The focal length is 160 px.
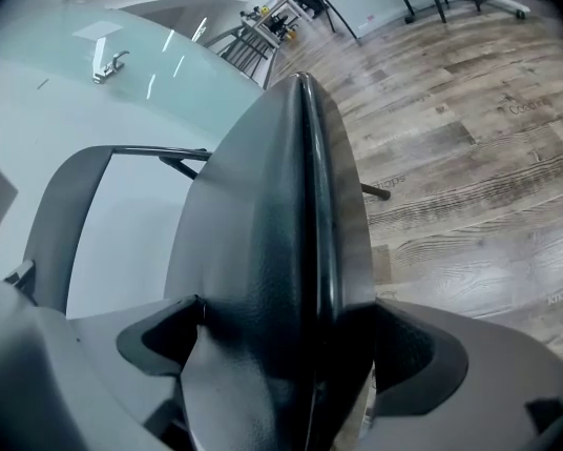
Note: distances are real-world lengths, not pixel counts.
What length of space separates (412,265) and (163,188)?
911mm

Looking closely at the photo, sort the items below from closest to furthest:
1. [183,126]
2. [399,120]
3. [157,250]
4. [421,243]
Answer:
1. [421,243]
2. [399,120]
3. [157,250]
4. [183,126]

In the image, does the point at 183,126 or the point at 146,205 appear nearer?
the point at 146,205

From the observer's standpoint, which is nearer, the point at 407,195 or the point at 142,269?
the point at 407,195

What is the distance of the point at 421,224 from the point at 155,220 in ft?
2.918

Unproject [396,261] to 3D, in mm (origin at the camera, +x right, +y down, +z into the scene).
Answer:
(294, 92, 349)

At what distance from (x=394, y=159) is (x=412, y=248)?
27.5cm

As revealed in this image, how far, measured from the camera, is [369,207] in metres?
0.439

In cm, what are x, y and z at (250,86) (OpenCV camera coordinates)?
(-25.0, -113.2, 102.6)

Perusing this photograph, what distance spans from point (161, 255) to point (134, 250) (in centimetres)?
10.4

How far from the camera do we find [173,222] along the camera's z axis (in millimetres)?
593

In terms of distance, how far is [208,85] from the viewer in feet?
2.358

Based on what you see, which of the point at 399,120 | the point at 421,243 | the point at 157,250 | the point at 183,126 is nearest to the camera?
the point at 421,243

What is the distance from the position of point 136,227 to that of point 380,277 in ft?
2.744

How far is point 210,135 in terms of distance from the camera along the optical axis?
0.787 metres

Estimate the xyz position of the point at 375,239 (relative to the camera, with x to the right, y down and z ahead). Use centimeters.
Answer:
(26.3, 3.9, 40.4)

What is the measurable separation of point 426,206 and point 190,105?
1.046 meters

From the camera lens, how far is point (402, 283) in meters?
0.323

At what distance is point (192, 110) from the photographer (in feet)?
2.056

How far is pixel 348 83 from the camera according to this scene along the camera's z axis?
624mm

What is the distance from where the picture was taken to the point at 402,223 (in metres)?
0.359

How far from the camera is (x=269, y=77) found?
167.5 centimetres

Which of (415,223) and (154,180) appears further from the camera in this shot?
(154,180)
